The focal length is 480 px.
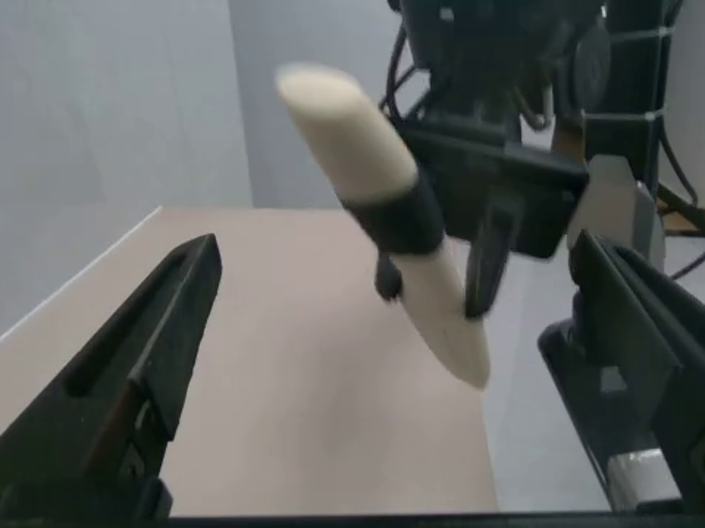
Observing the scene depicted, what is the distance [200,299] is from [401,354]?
509mm

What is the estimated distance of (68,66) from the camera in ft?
2.383

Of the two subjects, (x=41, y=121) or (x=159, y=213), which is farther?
(x=159, y=213)

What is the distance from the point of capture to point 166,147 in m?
1.066

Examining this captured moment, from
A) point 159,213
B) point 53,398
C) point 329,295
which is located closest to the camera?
point 53,398

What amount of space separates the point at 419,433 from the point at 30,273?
0.571 meters

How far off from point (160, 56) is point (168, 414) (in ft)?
3.585

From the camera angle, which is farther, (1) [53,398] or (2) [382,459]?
(2) [382,459]

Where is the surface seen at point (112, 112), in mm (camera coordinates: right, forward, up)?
(-419, 845, 265)

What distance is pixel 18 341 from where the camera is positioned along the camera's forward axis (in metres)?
0.612

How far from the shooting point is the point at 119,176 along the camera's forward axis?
34.82 inches

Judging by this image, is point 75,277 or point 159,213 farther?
point 159,213

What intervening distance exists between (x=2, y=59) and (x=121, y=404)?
71.5 centimetres

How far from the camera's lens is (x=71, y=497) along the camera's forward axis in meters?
0.063

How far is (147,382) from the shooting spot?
8.5 cm

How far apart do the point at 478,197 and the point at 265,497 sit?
32.6 centimetres

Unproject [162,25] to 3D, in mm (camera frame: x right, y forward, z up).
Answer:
(-398, 1012, 500)

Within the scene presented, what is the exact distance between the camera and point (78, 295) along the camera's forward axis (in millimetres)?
717

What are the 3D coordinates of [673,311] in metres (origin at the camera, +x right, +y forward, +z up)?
(0.064, 0.094, -0.010)

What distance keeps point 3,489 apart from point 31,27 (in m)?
0.782

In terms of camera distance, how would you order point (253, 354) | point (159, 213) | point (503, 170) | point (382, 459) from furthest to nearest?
point (159, 213) → point (253, 354) → point (382, 459) → point (503, 170)

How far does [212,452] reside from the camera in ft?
1.502

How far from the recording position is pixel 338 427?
19.33 inches
